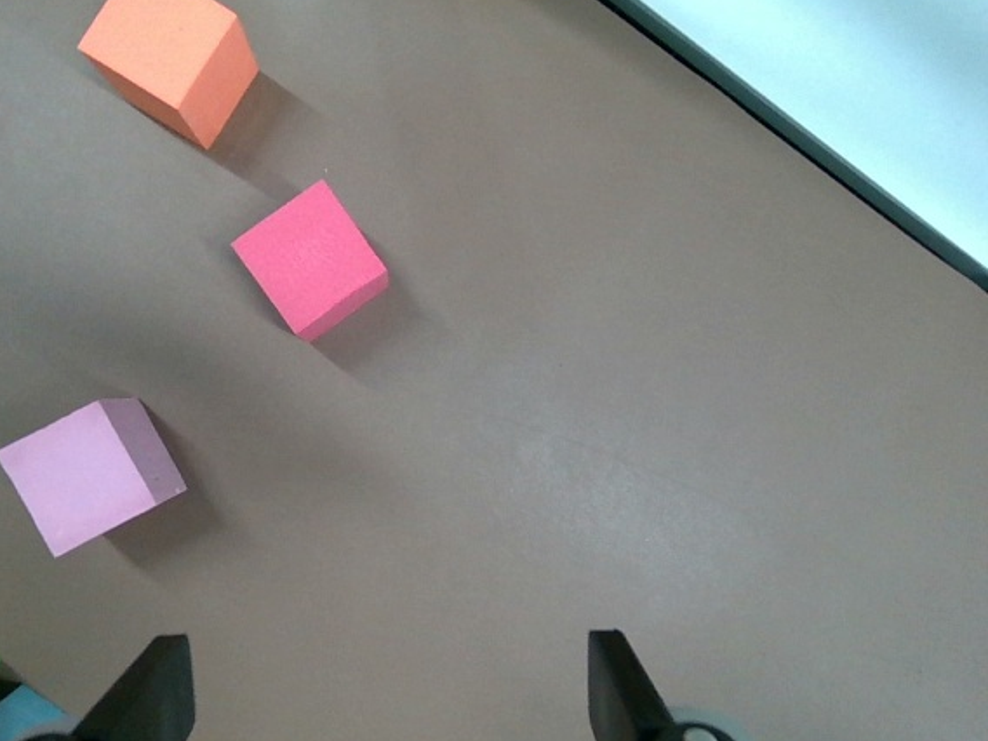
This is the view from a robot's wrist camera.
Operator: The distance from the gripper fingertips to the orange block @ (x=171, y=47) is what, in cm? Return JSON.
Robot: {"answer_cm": 32.9}
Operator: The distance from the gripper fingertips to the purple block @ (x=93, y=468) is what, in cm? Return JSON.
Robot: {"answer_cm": 24.9}
